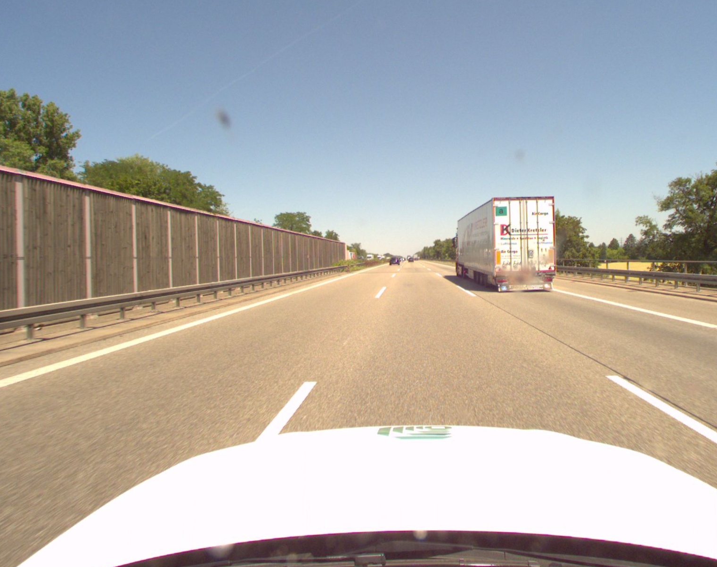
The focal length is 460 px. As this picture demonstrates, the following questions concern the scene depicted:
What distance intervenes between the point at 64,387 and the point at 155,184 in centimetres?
5675

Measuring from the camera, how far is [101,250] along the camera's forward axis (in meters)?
13.0

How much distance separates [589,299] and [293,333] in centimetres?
1044

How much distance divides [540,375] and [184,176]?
61.9 meters

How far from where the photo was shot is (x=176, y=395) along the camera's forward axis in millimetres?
5586

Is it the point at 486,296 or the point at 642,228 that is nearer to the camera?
the point at 486,296

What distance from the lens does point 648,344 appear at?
724 cm

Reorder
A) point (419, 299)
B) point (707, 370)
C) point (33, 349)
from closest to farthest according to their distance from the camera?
point (707, 370) → point (33, 349) → point (419, 299)

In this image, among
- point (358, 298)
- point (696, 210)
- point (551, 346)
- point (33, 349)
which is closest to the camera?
point (551, 346)

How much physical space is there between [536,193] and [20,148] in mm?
69065

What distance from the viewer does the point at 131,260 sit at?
14284 mm

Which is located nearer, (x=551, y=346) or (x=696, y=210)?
(x=551, y=346)

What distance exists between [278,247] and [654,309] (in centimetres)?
2199

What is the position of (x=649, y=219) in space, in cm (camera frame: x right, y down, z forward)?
(3766, -802, 5460)

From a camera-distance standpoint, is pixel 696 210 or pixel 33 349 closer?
pixel 33 349

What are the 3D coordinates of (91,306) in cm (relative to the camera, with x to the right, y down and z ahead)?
(-547, 43, 1028)

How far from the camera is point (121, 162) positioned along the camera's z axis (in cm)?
6212

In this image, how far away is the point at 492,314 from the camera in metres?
11.6

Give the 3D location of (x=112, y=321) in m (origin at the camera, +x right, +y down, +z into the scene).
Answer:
(-5.79, 0.85, 11.78)

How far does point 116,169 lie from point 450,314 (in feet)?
197

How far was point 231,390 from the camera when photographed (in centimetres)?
571

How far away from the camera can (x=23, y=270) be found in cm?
1052

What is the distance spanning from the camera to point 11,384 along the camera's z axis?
6429 millimetres
